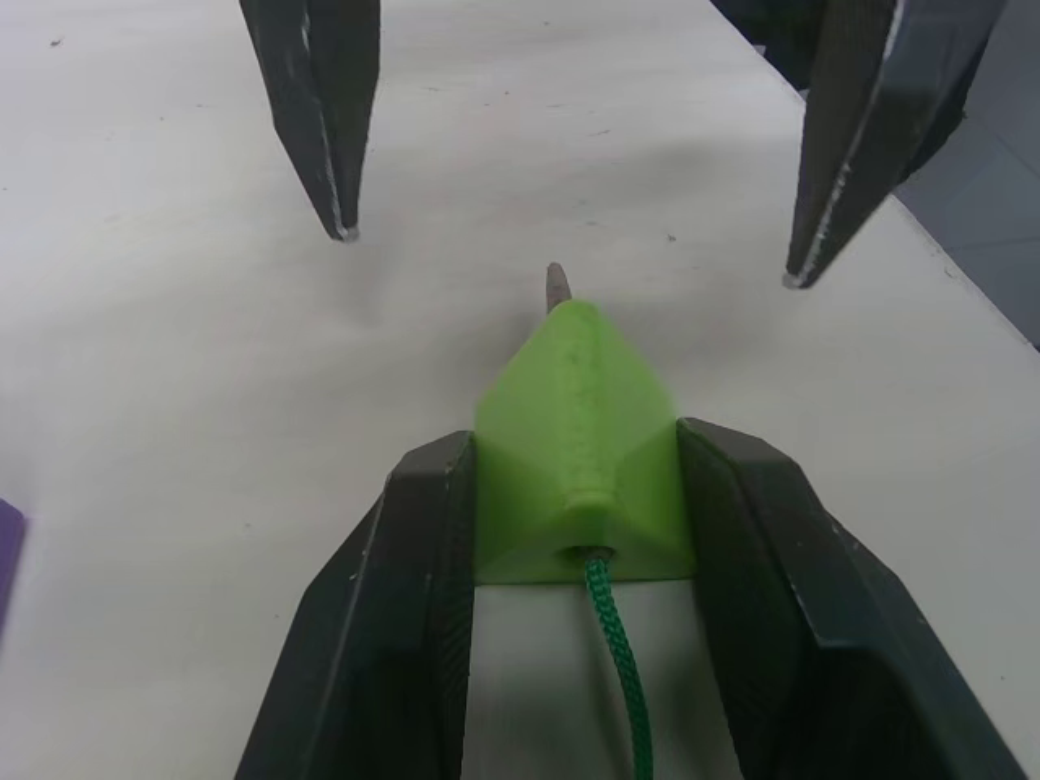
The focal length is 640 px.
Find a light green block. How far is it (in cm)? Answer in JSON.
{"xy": [576, 421], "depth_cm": 8.0}
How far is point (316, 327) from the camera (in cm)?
12.1
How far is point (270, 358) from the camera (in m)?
0.117
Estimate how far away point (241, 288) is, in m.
0.128
